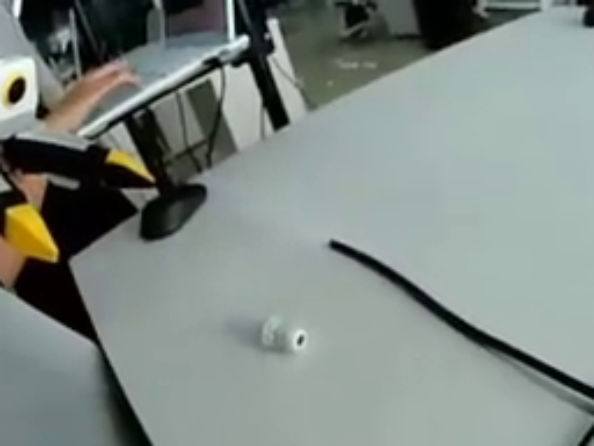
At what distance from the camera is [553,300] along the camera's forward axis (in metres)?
0.290

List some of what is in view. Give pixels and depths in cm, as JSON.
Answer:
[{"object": "gland", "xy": [279, 337], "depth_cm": 33.4}]

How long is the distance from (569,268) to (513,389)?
113mm

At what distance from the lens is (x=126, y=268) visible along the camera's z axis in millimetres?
516

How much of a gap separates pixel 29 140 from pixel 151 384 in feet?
0.719

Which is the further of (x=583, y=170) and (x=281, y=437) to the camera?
(x=583, y=170)

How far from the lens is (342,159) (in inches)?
22.49

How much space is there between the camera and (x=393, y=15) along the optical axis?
12.300ft

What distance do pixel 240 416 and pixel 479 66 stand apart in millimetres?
668

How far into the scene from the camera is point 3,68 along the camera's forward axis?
308mm

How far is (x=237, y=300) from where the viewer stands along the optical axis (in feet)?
1.324

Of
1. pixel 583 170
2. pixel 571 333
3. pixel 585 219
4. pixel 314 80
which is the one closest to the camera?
pixel 571 333

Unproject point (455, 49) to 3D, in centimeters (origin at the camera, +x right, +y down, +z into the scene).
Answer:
(29.2, -33.2, 85.5)

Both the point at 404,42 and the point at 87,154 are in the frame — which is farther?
the point at 404,42

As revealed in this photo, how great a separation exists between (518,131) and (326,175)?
0.735 ft

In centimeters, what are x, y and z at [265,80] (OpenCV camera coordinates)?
(-5.6, -24.2, 81.1)

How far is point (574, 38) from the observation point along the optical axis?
0.765 metres

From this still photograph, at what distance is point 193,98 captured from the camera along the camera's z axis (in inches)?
88.69
